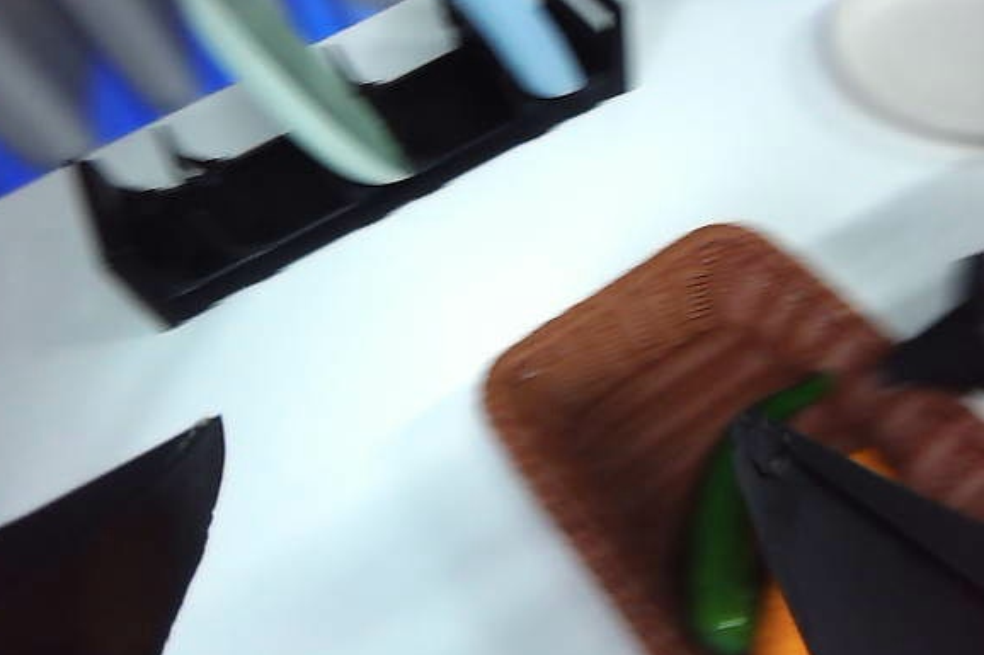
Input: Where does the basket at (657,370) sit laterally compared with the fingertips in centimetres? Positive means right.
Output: 10.8
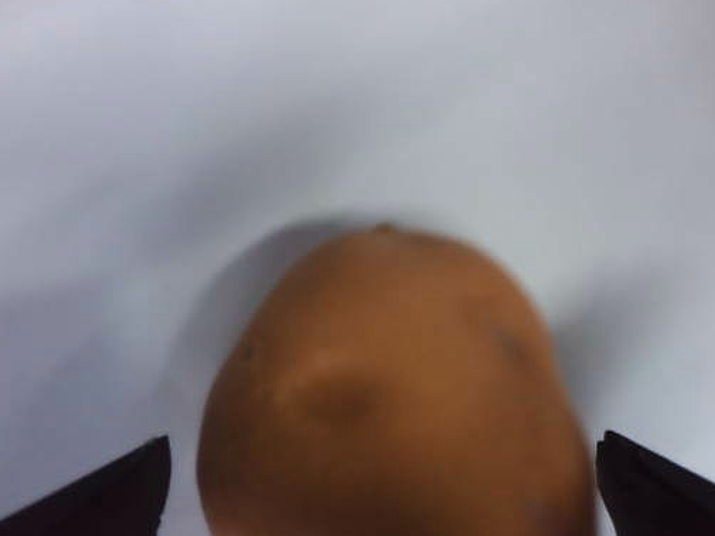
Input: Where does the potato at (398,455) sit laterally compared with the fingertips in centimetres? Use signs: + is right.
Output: 0.2
